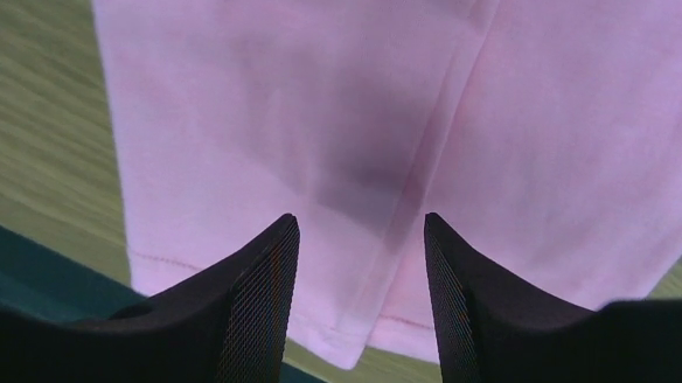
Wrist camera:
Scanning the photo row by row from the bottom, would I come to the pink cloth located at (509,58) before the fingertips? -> No
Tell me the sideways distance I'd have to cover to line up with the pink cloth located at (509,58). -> Right by 4.4 cm
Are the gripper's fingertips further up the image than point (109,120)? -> No
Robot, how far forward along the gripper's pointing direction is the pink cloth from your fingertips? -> 2.7 cm
